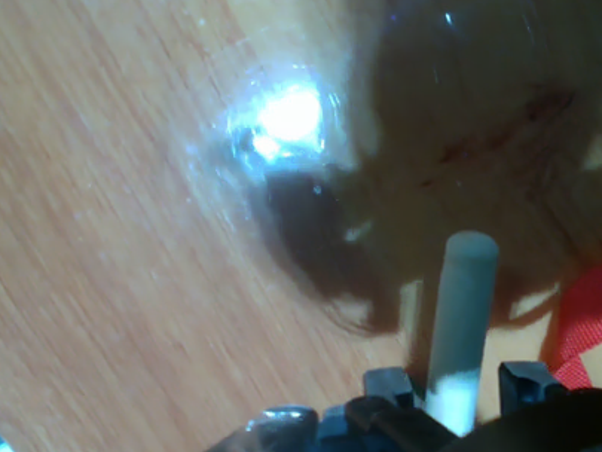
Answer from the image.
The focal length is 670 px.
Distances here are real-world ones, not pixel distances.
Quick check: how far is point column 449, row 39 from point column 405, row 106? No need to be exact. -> about 1 inch
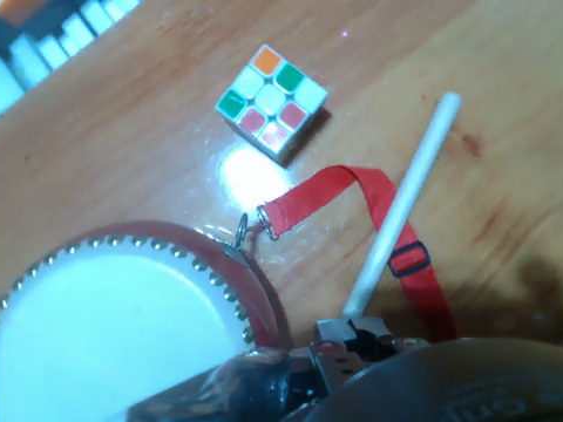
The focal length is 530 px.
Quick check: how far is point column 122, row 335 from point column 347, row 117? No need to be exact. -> about 9 inches
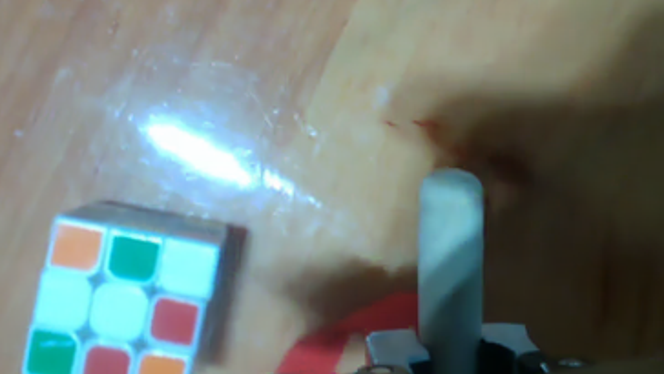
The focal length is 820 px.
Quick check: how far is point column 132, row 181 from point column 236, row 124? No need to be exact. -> about 2 inches
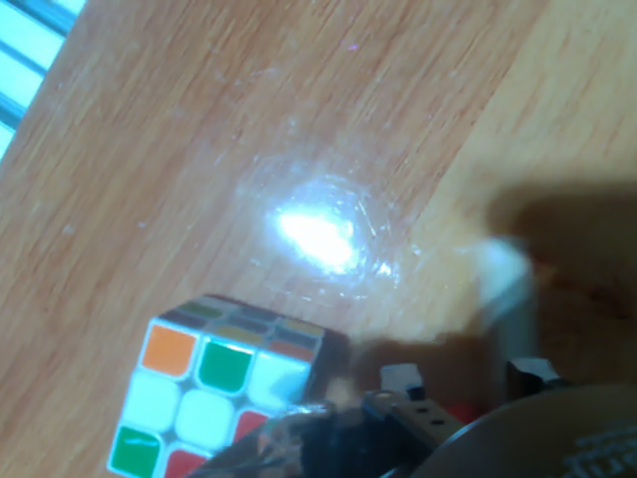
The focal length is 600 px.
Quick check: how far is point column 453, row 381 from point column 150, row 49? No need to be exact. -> about 7 inches
